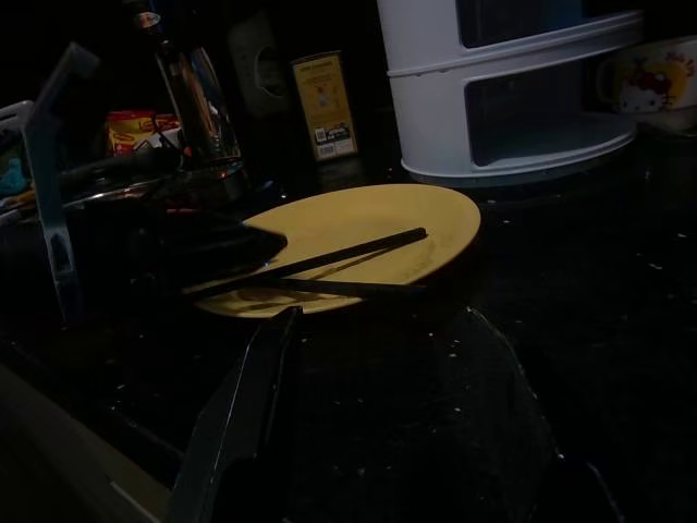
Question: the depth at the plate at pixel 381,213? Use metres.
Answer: 0.373 m.

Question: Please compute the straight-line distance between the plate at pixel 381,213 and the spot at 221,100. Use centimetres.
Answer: 30.6 cm.

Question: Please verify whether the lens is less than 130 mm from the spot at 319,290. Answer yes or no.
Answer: No.

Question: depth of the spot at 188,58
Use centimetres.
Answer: 52.3 cm.

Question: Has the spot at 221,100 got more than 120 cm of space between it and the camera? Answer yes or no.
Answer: No.

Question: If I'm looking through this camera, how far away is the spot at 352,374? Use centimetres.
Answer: 19.9 cm.

